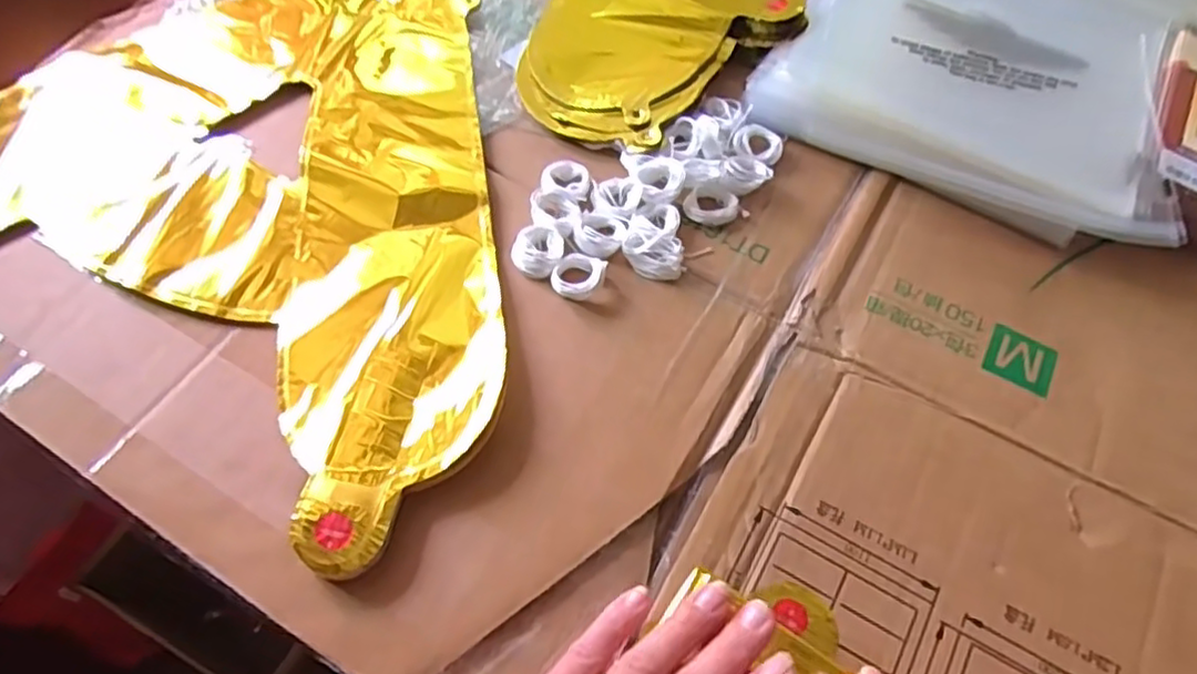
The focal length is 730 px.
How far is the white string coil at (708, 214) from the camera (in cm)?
41.6
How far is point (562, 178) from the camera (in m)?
0.416
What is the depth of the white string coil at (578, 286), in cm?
38.9
